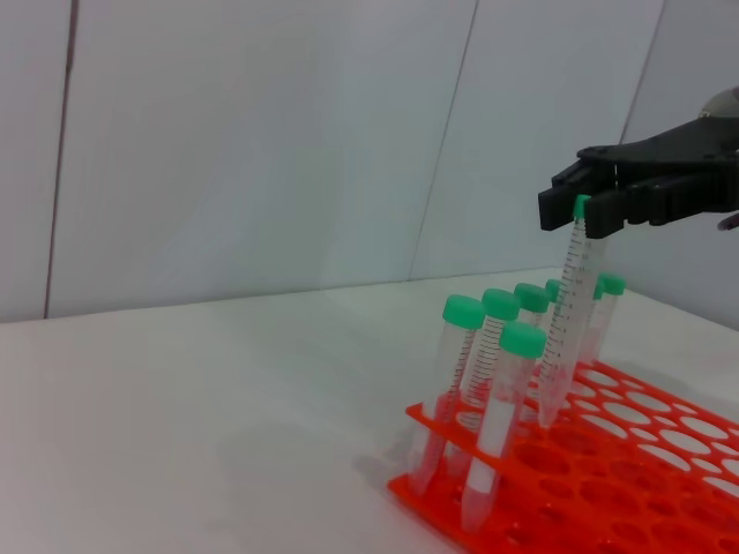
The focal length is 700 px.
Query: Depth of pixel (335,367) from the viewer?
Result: about 534 mm
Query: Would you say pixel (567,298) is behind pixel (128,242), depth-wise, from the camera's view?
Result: no
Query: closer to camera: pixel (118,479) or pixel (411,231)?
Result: pixel (118,479)
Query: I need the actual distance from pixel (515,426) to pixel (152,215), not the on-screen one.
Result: about 335 mm
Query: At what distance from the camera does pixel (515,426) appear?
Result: about 342 mm
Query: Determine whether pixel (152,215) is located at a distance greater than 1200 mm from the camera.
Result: no
